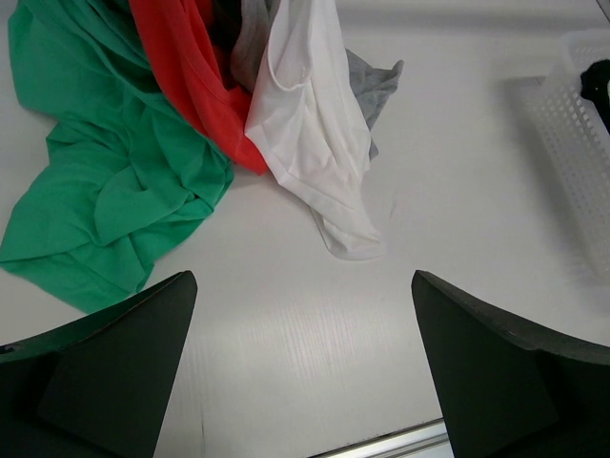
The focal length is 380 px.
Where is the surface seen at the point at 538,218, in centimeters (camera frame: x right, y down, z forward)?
(30.8, -2.1, 49.4)

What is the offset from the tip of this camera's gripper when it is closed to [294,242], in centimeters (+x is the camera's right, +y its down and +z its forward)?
(-1.2, -0.8, 26.3)

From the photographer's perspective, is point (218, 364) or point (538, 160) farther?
point (538, 160)

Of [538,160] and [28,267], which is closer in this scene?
[28,267]

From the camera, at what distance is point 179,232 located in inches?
14.82

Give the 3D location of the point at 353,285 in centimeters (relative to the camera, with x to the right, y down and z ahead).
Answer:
(5.0, 5.6, 41.0)

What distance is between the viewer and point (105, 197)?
0.329 metres

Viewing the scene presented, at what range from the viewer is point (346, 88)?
405mm

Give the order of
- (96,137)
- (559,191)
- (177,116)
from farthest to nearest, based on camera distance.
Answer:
1. (559,191)
2. (96,137)
3. (177,116)

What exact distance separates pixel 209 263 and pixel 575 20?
0.757 m

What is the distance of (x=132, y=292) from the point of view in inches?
13.87

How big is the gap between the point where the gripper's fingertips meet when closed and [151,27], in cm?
17.2

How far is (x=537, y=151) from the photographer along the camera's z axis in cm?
53.3

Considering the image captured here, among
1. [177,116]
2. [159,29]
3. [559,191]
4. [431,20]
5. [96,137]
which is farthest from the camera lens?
[431,20]

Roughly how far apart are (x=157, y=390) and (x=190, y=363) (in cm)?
25.9

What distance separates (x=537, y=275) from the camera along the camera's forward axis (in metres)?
0.465

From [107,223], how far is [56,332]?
27.5 cm

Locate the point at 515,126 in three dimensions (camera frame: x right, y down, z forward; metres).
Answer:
(0.303, -0.158, 0.540)

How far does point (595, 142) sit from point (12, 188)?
63.5cm

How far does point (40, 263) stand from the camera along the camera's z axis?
345 millimetres

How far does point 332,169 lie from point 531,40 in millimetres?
476

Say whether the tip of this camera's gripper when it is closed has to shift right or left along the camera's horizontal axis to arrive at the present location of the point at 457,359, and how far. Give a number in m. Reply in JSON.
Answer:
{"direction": "right", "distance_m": 0.045}

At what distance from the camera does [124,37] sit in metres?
0.236

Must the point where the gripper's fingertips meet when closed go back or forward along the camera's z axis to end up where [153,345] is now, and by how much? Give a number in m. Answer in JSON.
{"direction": "back", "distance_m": 0.039}

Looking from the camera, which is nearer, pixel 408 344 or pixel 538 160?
pixel 408 344

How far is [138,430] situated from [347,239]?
1.065 feet

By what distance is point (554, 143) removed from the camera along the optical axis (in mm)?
508
